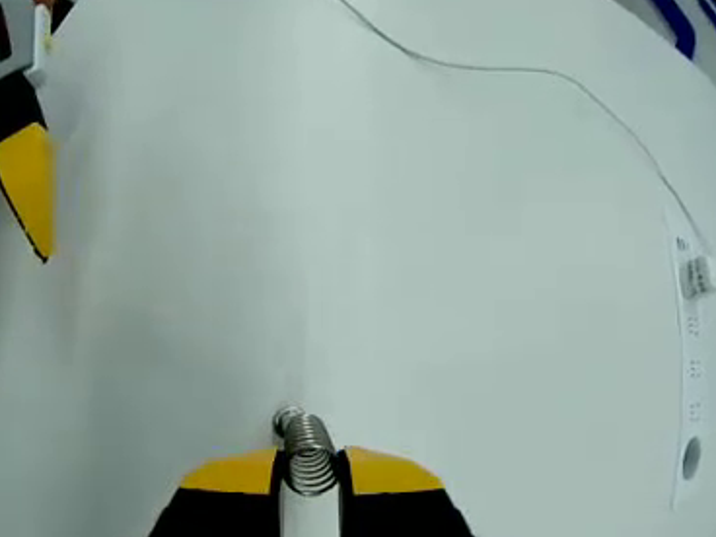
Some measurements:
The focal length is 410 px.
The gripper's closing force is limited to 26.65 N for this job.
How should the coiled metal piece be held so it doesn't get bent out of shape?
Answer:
Grip it gently, without squashing the coils.
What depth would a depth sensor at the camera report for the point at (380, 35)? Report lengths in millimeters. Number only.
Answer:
288
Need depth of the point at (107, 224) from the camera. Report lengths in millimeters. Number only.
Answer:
192
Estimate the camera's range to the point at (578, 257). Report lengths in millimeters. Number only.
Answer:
275
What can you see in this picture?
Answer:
A metal spring, yellow and black gripper fingers, a white power strip with a plug, and a thin cable on a white table.
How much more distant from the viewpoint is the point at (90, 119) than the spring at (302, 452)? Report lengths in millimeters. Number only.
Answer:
91
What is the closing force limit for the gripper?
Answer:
26.65 N
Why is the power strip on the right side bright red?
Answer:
It isn't red; it's white.
